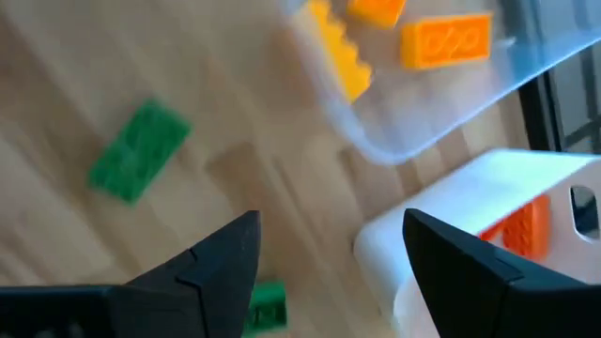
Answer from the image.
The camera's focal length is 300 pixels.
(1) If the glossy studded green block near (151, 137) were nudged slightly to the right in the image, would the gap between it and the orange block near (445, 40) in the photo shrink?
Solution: Yes
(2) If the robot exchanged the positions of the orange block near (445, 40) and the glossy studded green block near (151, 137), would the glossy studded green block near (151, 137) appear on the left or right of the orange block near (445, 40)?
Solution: Right
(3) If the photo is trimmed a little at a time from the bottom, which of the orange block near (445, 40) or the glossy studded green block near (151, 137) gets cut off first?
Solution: The glossy studded green block
